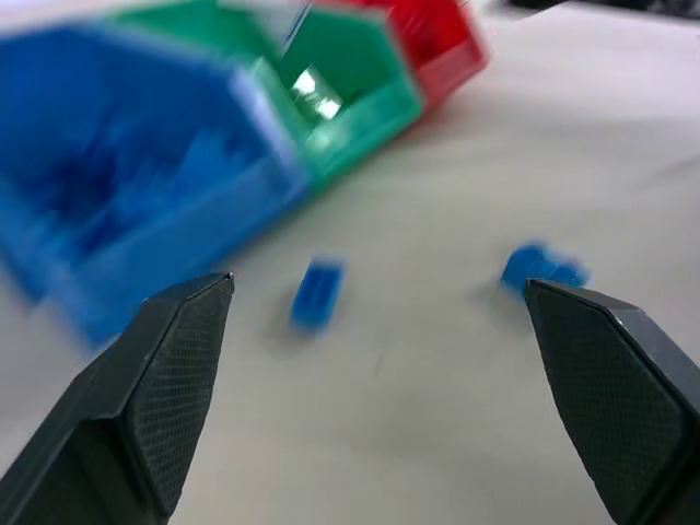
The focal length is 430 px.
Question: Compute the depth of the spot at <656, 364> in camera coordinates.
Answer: approximately 6.2 cm

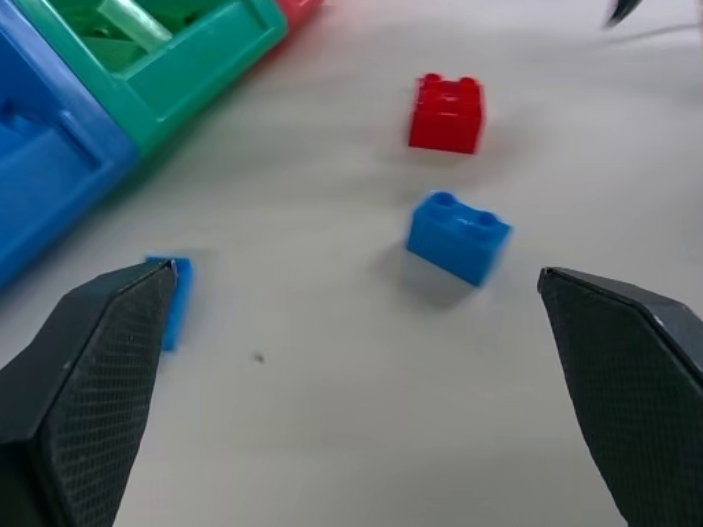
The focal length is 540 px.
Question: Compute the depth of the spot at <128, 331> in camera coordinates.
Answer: approximately 7.6 cm

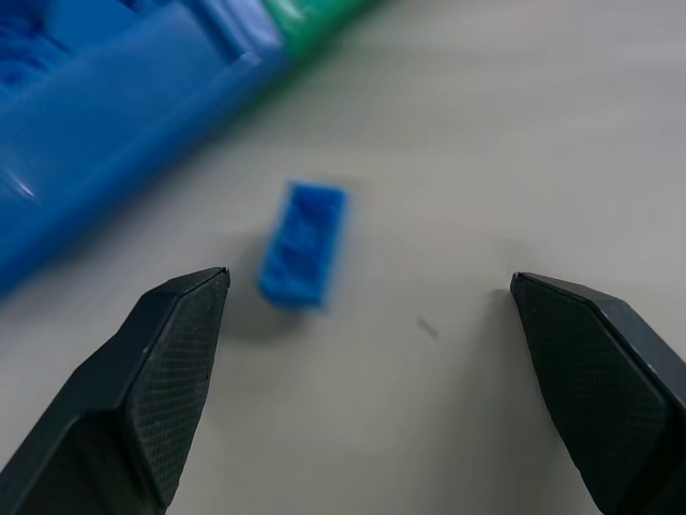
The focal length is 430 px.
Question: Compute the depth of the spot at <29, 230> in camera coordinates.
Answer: approximately 9.6 cm

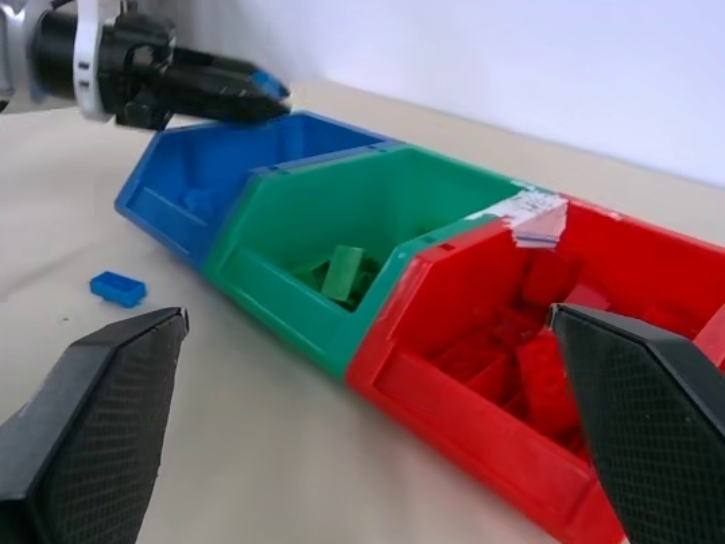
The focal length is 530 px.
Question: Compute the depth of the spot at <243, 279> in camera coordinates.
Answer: approximately 29.0 cm

